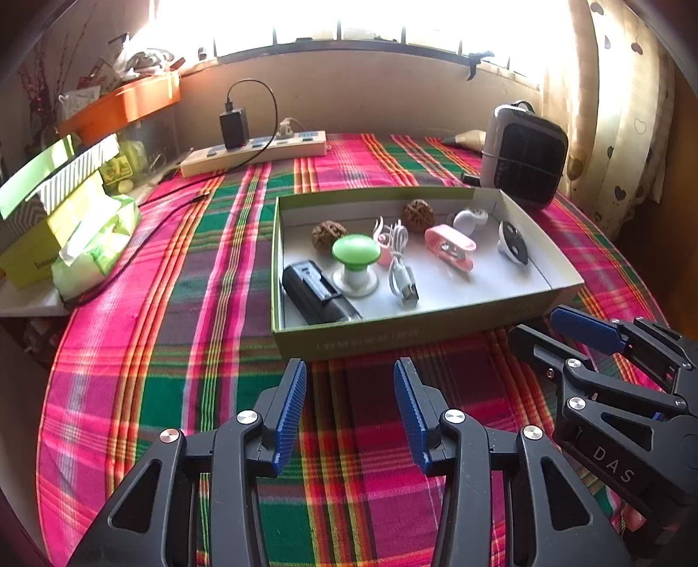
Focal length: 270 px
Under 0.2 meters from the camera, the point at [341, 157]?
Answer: no
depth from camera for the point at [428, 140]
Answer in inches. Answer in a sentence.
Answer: The estimated depth of the point at [428, 140] from the camera is 19.0 inches.
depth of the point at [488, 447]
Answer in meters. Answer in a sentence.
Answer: The estimated depth of the point at [488, 447] from the camera is 0.061 meters.
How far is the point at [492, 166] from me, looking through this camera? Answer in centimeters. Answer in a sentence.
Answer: The estimated depth of the point at [492, 166] from the camera is 27.7 centimeters.
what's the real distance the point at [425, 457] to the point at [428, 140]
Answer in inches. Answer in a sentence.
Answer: Measured point to point, the point at [425, 457] and the point at [428, 140] are 22.9 inches apart.
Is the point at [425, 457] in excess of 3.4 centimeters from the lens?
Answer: yes
